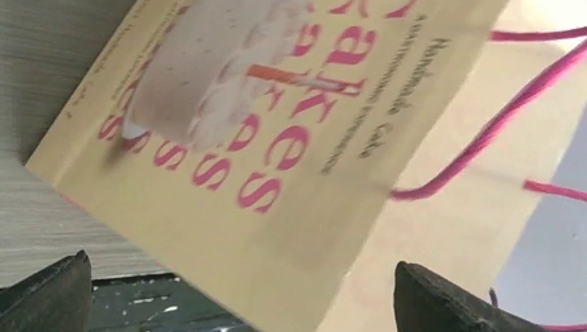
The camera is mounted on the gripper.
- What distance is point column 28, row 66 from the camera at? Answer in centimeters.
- Roughly 36.3 cm
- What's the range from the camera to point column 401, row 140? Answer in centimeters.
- Roughly 21.5 cm
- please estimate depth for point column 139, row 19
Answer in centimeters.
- Roughly 38.5 cm
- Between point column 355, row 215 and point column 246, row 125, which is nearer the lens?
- Point column 355, row 215
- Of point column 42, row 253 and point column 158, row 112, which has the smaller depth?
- Point column 158, row 112
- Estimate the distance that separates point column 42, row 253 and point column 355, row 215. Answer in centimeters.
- Roughly 28.9 cm
